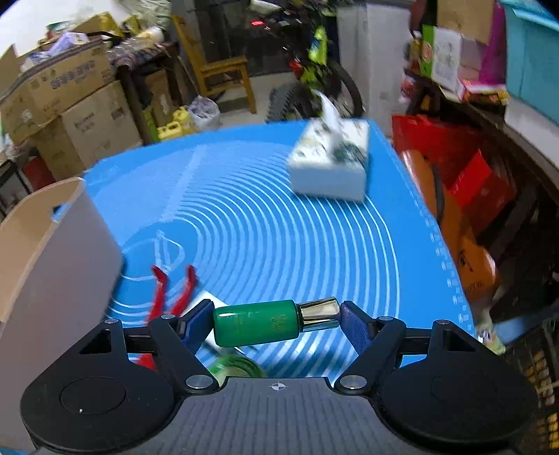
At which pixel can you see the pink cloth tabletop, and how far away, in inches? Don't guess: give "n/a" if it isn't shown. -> n/a
